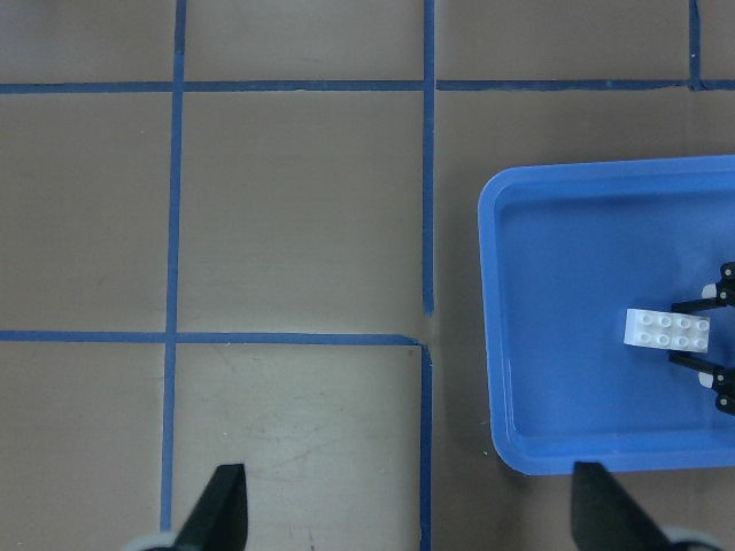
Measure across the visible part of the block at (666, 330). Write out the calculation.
True size ≈ 3.1 cm
Edge pixels: (665, 348), (669, 312)
Size in pixels = √((669 − 665)² + (348 − 312)²) = 36 px
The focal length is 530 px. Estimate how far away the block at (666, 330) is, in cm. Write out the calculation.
Distance from the camera = focal length × true size ÷ size in pixels = 530 × 3.1 ÷ 36 = 45.6 cm
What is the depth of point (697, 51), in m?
0.495
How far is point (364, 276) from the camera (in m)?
0.499
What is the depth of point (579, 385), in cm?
48.5
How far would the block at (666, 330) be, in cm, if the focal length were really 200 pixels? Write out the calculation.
Distance from the camera = focal length × true size ÷ size in pixels = 200 × 3.1 ÷ 36 = 17.2 cm
